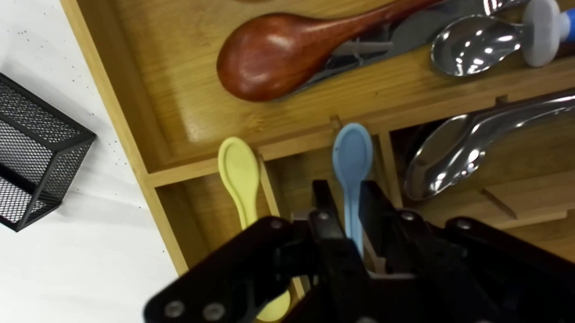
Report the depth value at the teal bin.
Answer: I don't see the teal bin anywhere in the frame.
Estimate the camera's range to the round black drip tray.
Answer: This photo doesn't show any round black drip tray.
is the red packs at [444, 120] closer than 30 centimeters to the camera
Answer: I can't see the red packs here.
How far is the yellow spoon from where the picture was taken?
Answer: 16.2 centimeters
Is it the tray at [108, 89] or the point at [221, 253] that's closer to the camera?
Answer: the point at [221, 253]
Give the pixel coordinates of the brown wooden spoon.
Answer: [269, 56]
